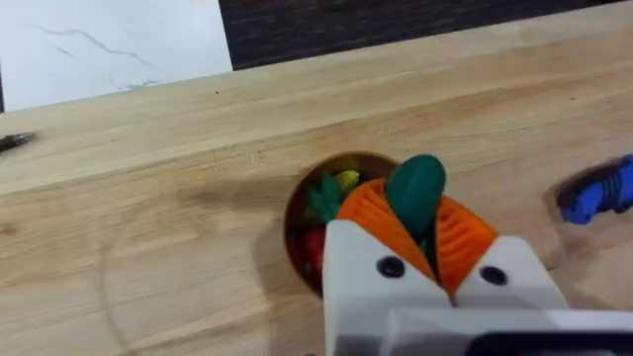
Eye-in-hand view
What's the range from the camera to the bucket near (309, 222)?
0.341 metres
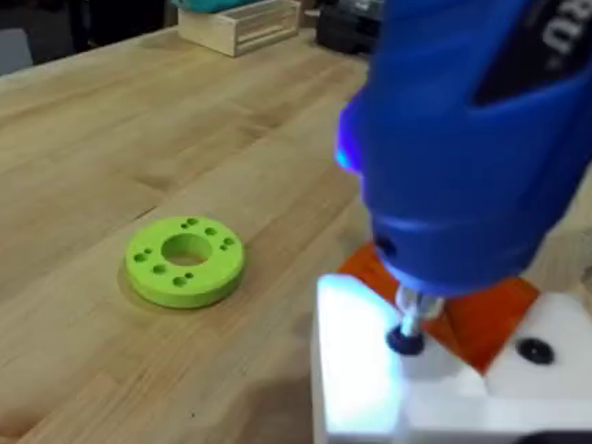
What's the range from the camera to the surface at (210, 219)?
0.411 metres
